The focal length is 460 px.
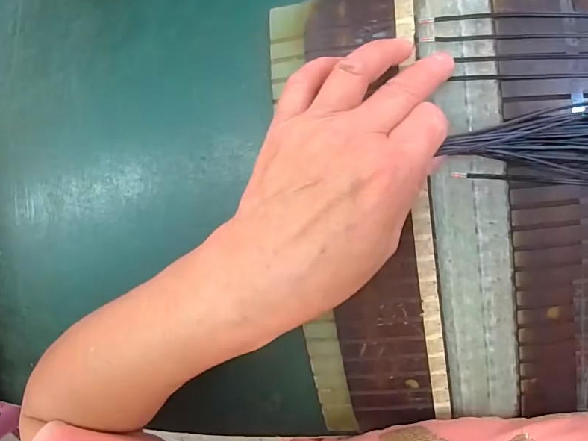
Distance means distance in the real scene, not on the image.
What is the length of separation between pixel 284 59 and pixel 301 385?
0.670 ft

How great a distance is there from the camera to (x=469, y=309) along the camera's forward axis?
0.25 m

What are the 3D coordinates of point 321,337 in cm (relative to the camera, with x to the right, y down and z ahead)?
(1.5, 7.2, 28.0)

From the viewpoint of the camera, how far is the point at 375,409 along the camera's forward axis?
276mm

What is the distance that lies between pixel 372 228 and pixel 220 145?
136 millimetres

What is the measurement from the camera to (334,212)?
187 millimetres

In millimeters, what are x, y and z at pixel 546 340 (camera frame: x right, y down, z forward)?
(145, 75, 237)

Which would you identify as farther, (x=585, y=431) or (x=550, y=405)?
(x=550, y=405)

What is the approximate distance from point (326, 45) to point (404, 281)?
0.14 meters

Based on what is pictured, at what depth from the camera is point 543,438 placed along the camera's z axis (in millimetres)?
211

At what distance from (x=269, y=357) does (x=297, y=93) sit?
6.98 inches

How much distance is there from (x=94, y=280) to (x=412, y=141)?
0.27 m

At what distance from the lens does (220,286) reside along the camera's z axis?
204 millimetres

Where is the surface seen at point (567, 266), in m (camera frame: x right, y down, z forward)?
(0.153, 0.028, 0.226)

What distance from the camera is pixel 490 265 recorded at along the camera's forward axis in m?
0.24

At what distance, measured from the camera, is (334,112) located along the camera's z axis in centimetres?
19.6

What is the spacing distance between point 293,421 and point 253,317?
0.469 feet

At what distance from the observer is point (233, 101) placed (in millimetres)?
278

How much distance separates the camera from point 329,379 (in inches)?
11.17
